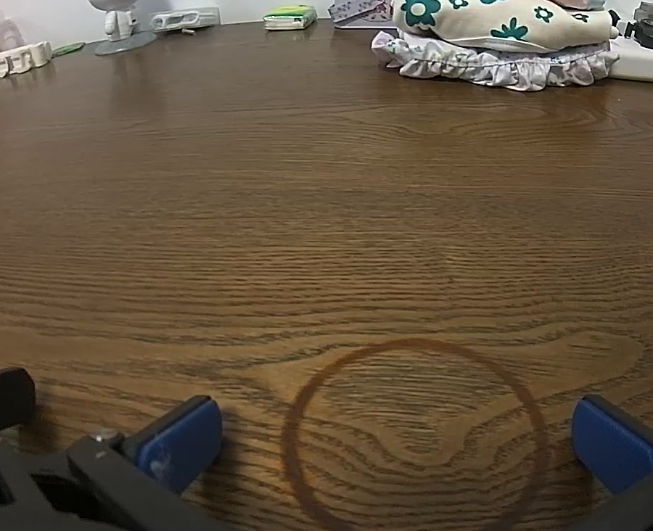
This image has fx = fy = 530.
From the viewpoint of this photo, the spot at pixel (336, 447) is six inches away.
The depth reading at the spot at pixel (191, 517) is three inches.
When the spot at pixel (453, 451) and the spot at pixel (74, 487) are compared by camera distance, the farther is the spot at pixel (453, 451).
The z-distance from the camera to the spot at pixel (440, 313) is seven inches.
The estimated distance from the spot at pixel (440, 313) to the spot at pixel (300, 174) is four inches.
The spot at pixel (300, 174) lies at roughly ten inches from the camera.
